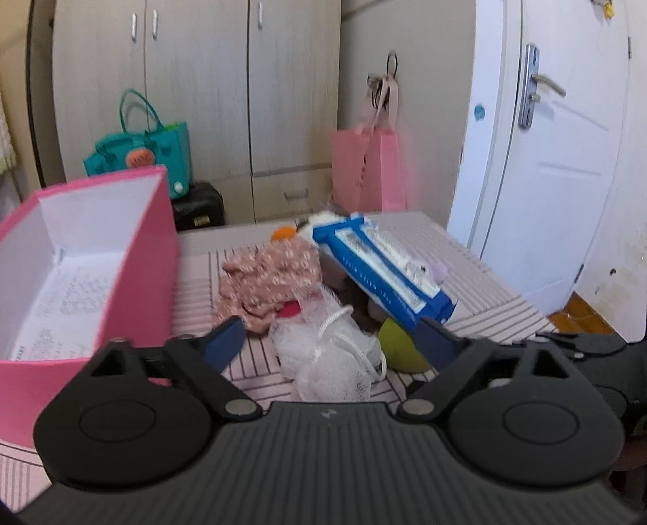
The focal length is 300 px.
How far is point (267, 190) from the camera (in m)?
1.130
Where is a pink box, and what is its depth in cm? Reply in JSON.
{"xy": [88, 252], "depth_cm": 31.6}
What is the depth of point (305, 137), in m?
1.089
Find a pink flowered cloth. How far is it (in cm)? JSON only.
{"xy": [270, 276], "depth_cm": 22.4}
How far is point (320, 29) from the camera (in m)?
0.884
